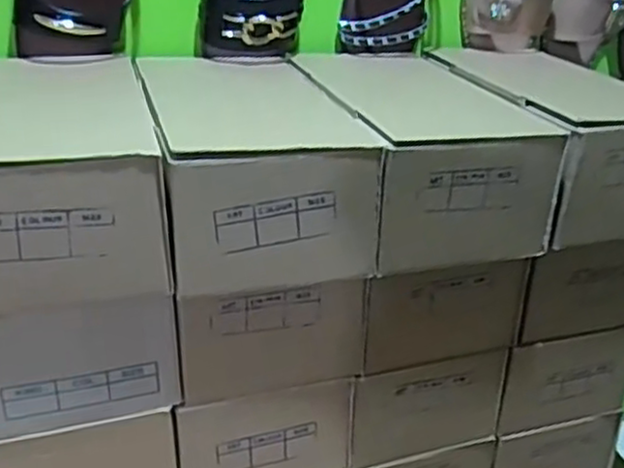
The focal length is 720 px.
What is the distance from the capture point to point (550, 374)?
650mm

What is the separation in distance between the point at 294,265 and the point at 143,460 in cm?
18.9

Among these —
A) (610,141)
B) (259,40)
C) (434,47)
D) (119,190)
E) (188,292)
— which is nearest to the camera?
(119,190)

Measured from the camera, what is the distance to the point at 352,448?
1.978 feet

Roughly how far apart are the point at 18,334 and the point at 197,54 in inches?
13.49

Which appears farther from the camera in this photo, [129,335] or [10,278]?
[129,335]

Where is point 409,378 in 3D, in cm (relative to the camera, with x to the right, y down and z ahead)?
(8.0, 11.8, 58.7)

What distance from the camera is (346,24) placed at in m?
0.713

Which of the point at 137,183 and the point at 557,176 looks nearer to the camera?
the point at 137,183

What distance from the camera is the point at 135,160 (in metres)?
0.430

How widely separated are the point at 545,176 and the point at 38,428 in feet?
1.311

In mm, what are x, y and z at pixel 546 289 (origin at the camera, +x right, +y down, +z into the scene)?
(196, 47, 602)

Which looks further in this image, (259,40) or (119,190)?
(259,40)

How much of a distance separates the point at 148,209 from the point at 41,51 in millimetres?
277

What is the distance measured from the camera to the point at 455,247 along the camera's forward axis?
0.536 m

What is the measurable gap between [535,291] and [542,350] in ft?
0.204

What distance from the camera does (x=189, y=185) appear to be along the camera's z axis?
448 mm

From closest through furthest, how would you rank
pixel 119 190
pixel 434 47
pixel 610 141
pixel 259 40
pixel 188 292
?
pixel 119 190 < pixel 188 292 < pixel 610 141 < pixel 259 40 < pixel 434 47

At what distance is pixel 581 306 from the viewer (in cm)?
61.9

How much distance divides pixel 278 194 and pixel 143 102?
0.126 metres

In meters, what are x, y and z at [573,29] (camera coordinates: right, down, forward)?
(0.288, -0.226, 0.792)

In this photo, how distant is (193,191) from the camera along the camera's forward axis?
45.1 centimetres

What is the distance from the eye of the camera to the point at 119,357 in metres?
0.492
